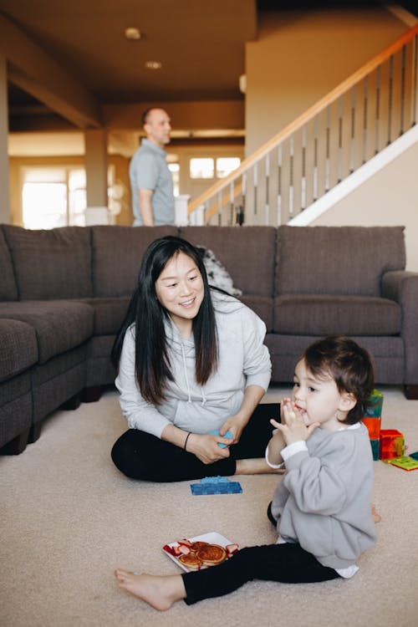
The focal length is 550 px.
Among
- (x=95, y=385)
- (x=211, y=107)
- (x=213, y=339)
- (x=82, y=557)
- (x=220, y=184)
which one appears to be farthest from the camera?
(x=211, y=107)

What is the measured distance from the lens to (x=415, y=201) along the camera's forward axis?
479 cm

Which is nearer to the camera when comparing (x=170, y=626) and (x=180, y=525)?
(x=170, y=626)

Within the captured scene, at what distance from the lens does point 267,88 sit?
20.2 feet

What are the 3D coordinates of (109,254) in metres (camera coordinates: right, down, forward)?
(-0.61, -0.36, 3.36)

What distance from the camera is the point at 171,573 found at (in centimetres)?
121

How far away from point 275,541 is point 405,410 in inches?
57.6

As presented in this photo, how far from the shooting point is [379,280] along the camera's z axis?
3309 millimetres

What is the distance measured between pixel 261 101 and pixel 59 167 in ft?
22.6

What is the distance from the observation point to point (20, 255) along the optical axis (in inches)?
119

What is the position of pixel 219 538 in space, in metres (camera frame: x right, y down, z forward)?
(0.03, 0.54, 1.31)

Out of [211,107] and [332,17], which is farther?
[211,107]

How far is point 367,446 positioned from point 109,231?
2.60 m

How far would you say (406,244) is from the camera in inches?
191

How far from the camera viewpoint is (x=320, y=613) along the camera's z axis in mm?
1071

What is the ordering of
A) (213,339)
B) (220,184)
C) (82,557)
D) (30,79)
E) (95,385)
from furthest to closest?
(30,79), (220,184), (95,385), (213,339), (82,557)

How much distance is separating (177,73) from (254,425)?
21.0 feet

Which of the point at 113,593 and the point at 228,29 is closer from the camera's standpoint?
the point at 113,593

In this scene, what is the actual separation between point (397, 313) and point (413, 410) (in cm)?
52

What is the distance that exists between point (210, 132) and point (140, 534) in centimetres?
860

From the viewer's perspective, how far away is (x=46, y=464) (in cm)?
190

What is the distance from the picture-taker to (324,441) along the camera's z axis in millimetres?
1156

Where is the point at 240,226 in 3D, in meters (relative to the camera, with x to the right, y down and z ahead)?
(0.20, -0.56, 3.54)
